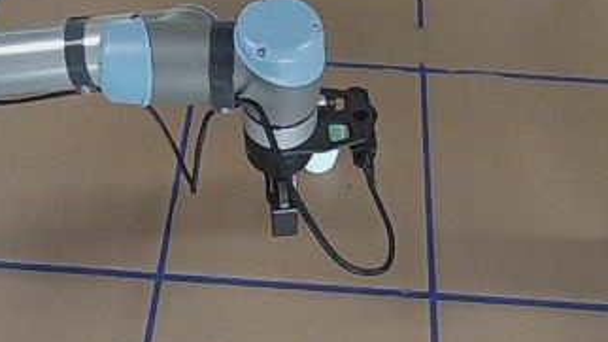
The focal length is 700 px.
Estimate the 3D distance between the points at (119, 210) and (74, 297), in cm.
14.4
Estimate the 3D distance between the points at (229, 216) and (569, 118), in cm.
59.6
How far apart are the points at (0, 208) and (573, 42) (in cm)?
102.3
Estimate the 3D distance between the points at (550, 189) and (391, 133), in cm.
26.4
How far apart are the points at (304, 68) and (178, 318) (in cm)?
56.3
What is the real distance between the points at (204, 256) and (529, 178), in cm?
52.8
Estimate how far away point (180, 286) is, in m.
1.02
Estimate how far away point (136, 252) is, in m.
1.05
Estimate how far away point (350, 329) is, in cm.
98.3
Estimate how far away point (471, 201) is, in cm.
109.4
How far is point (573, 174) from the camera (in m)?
1.12
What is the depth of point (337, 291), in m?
1.01
